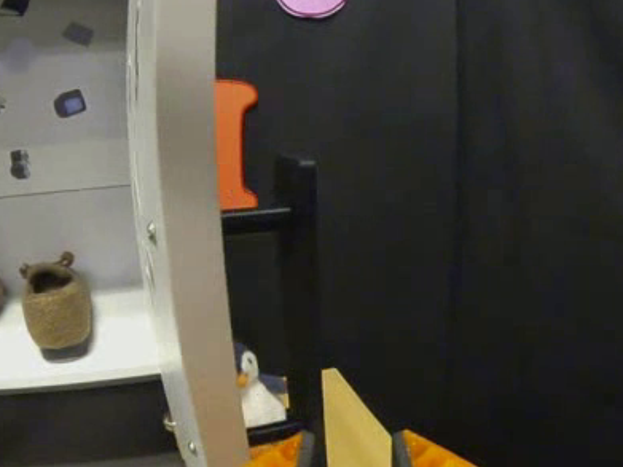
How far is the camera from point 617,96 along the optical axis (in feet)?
2.525

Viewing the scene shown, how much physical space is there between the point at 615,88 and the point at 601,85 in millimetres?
30

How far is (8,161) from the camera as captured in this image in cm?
62.9

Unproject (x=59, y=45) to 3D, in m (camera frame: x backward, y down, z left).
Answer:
(-0.622, -0.294, 0.354)

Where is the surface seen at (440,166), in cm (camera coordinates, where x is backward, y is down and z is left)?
(-108.7, -16.5, -27.6)

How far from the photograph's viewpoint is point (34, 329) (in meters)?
0.470

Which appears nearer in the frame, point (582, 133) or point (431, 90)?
point (582, 133)

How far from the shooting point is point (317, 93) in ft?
3.182

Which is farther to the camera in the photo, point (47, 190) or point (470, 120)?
point (470, 120)

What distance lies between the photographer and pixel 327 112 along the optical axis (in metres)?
0.986

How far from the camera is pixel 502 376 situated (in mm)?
1089

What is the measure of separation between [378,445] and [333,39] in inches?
32.94

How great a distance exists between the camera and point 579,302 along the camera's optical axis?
0.899 metres

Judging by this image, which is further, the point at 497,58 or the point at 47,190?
the point at 497,58

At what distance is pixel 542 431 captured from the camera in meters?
0.995

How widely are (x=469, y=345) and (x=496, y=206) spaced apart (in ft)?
1.276

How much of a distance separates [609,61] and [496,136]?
0.314 metres
